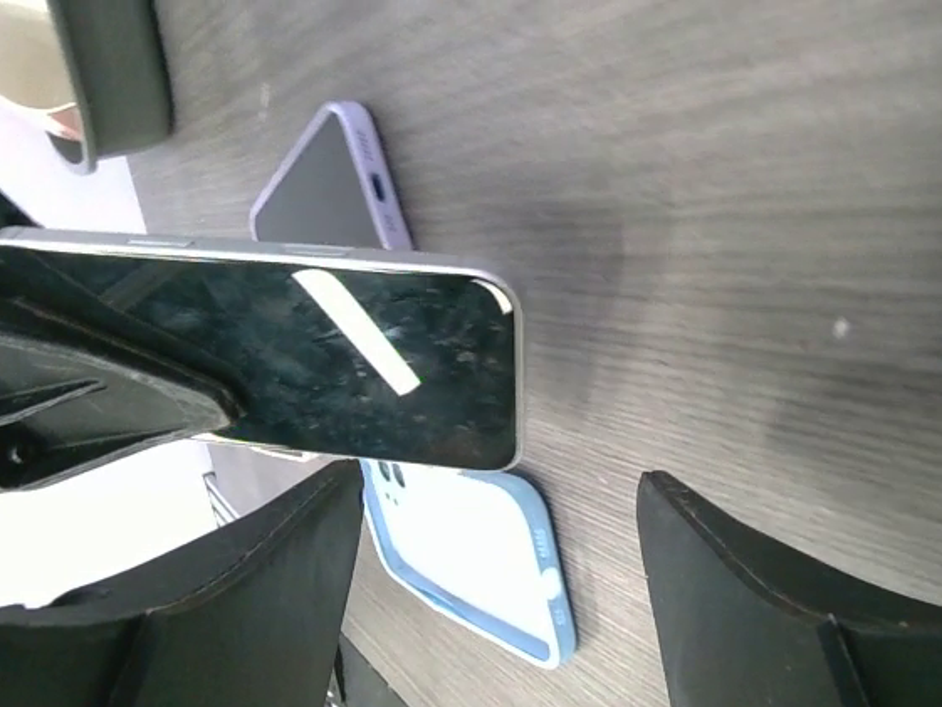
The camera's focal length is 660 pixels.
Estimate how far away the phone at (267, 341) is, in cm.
18.0
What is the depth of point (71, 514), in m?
0.756
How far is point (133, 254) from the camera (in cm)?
16.0
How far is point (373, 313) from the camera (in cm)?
16.0
